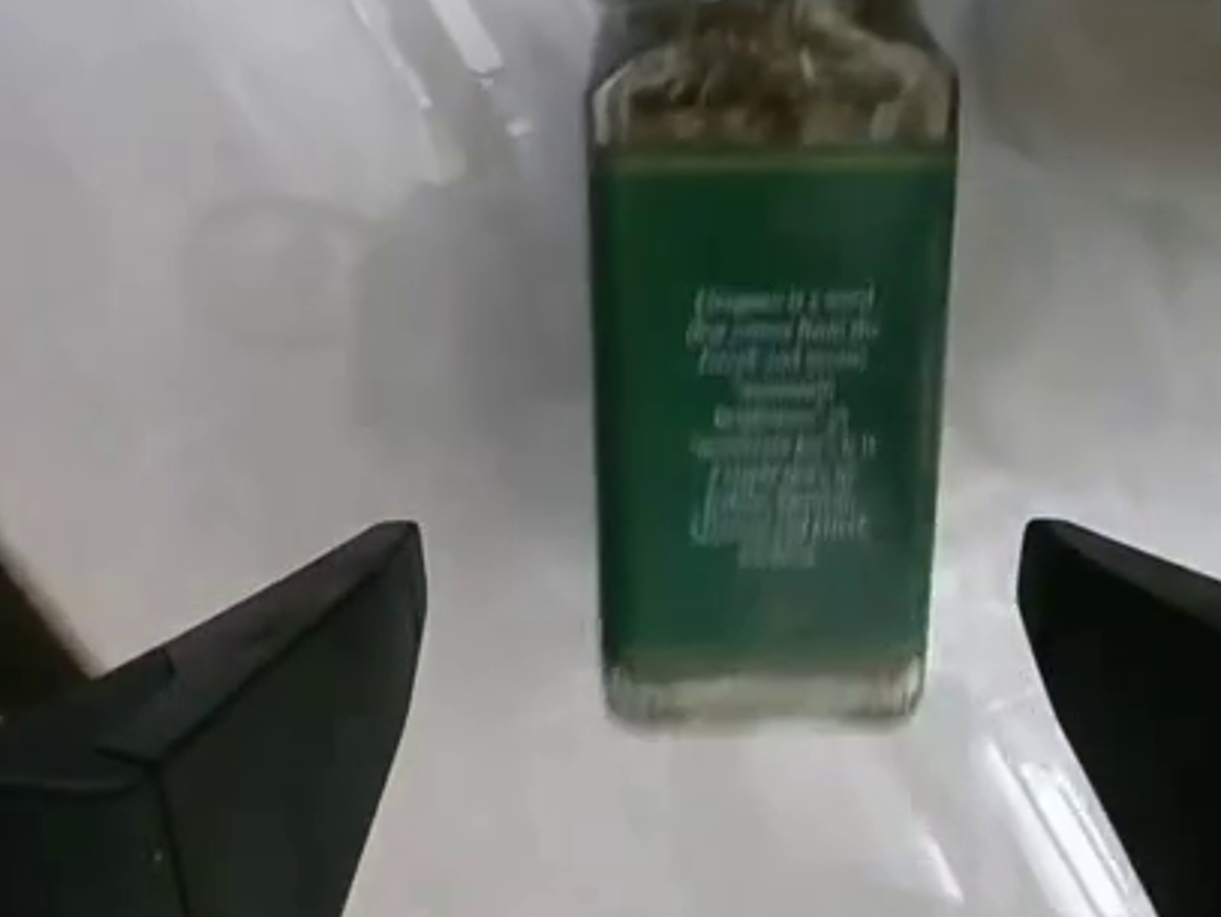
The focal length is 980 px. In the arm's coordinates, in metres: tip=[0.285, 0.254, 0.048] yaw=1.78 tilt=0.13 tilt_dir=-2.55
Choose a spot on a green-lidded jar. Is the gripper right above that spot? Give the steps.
Green-lidded jar: pixel (774, 100)
Spot straight below the gripper: (719, 429)
Gap right in the image: about 0.002 m
Gap up in the image: about 0.050 m
Image right, in the arm's axes = (cos(yaw), sin(yaw)) = (cos(1.78), sin(1.78)) = (-0.208, 0.978)
Image up, in the arm's axes = (-sin(yaw), cos(yaw)) = (-0.978, -0.208)
Move = gap right * image right + gap up * image up = 0.002 * (-0.208, 0.978) + 0.050 * (-0.978, -0.208) = (-0.049, -0.008) m
Goal = tip + move = (0.285, 0.254) + (-0.049, -0.008) = (0.236, 0.246) m
Distance to move = sqrt((-0.049)^2 + (-0.008)^2) = 0.050 m
Lined up (within 0.02 m)? 0.050 >= 0.02, so no
